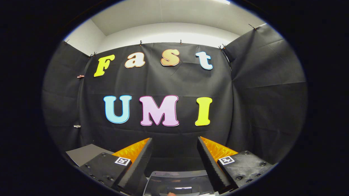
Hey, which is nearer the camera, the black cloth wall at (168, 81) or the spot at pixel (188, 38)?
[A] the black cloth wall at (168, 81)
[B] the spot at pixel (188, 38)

A

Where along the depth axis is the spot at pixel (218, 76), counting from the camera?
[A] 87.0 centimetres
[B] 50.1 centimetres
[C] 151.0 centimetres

A

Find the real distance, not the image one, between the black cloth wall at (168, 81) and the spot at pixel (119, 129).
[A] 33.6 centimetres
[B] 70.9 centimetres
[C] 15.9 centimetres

B

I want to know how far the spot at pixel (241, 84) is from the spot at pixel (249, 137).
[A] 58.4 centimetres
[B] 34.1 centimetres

A

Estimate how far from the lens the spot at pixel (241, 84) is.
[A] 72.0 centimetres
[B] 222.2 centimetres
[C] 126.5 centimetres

A

